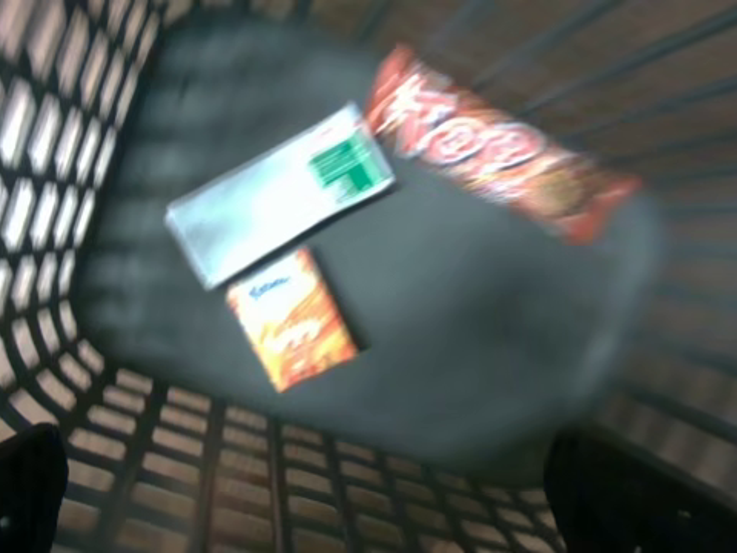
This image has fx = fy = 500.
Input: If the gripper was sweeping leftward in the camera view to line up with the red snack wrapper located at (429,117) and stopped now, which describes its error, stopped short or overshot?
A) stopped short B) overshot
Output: B
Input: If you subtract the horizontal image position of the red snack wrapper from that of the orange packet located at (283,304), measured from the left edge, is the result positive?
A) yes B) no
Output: B
